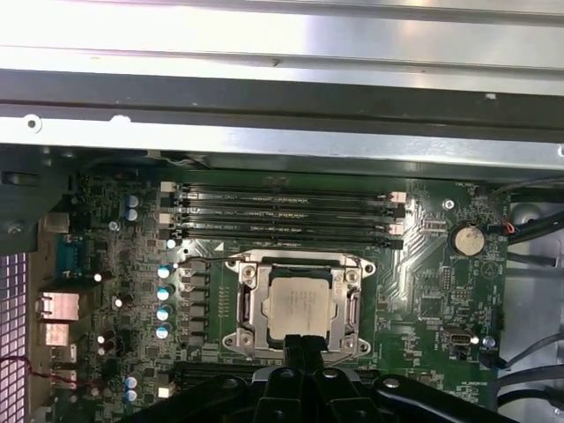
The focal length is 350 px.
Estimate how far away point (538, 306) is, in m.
0.26
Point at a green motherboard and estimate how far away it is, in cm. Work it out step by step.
Position in the image: (173, 322)
Edge pixels: (94, 296), (502, 296)
Apparent size = 502 − 94 = 408 px
Actual size ≈ 28.6 cm
Depth = focal length × actual size ÷ apparent size = 350 × 28.6 ÷ 408 = 24.5 cm
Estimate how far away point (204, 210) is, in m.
0.24
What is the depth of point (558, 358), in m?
0.26
